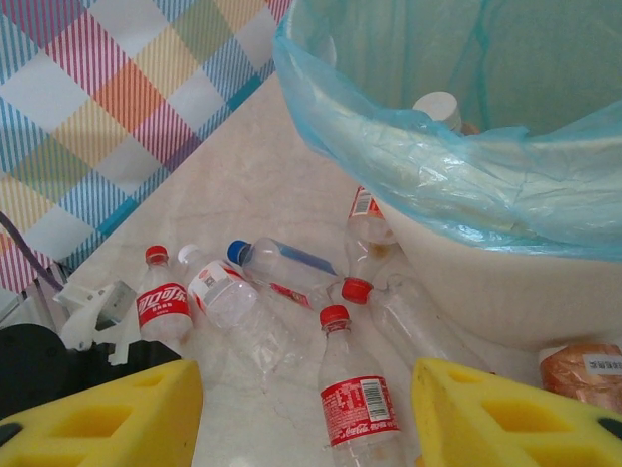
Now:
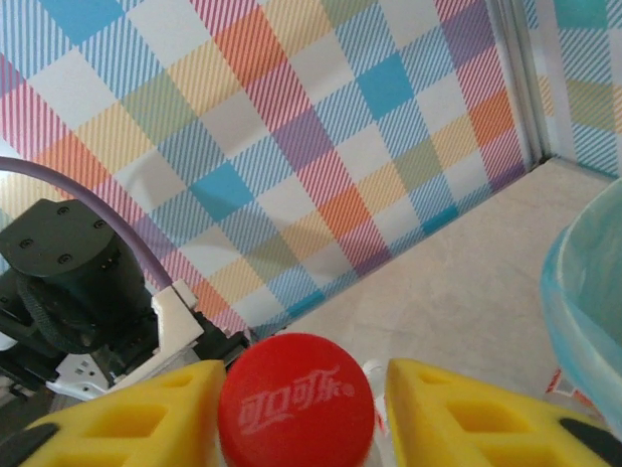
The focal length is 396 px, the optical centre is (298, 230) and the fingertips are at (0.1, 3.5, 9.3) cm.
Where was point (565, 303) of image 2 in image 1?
[291, 53]
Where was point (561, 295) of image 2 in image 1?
[288, 48]
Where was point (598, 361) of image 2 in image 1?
[318, 97]
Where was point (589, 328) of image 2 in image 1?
[308, 64]
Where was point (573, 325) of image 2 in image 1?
[299, 73]
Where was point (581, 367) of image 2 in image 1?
[309, 120]
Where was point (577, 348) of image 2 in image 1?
[305, 99]
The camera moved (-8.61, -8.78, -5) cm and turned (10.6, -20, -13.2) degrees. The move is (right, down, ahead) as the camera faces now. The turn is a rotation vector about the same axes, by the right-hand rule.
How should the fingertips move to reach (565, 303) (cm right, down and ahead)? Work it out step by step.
Same point in image 1: (291, 53)
Lens distortion: small
Without the rotation = (291, 53) rotated by (-10.6, 20, 13.2) degrees = (463, 145)
Parallax in y = 145 - 303 = -158 px
Pixels from centre = 145 - 230 = -85 px
Depth = (focal length * move down - pixels from centre * move ahead) / parallax = (396 * (-8.78) - (-85) * (-5)) / (-158) = (-3476.88 - 425) / (-158) = -3901.88 / (-158) = 24.7 cm
Right of the camera ~ 16.8 cm
Down from the camera ~ 4.6 cm
Offset = (right, down, depth) - fingertips = (16.8, 4.6, 24.7) - (0.1, 3.5, 9.3) = (16.7, 1.1, 15.4) cm
Is that point where the fingertips would close? no
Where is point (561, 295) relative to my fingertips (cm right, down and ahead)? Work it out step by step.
Same point in image 1: (288, 48)
Lens distortion: small
Without the rotation = (288, 48) rotated by (-10.6, 20, 13.2) degrees = (461, 140)
Parallax in y = 140 - 295 = -155 px
Pixels from centre = 140 - 230 = -90 px
Depth = (focal length * move down - pixels from centre * move ahead) / parallax = (396 * (-8.78) - (-90) * (-5)) / (-155) = (-3476.88 - 450) / (-155) = -3926.88 / (-155) = 25.3 cm
Right of the camera = (x - centre x) * depth / focal length = (561 - 298) * 25.3 / 396 = 16.8 cm
Down from the camera = (y - centre y) * depth / focal length = (295 - 230) * 25.3 / 396 = 4.2 cm
Offset = (right, down, depth) - fingertips = (16.8, 4.2, 25.3) - (0.1, 3.5, 9.3) = (16.7, 0.7, 16.0) cm
Is that point where the fingertips would close? no
